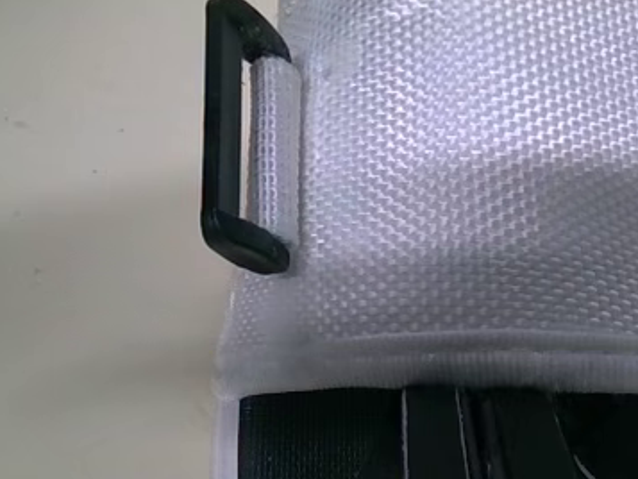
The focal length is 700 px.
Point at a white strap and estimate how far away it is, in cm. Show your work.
Pixel: (276, 81)
Edges: (273, 231), (275, 57)
Apparent size = sqrt((275 - 273)^2 + (231 - 57)^2) = 174 px
Real size ≈ 2.3 cm
Distance from the camera = focal length * real size / apparent size = 700 * 2.3 / 174 = 9.3 cm
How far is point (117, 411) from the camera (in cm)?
11.4
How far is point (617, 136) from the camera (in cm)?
9.2
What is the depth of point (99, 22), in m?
0.144
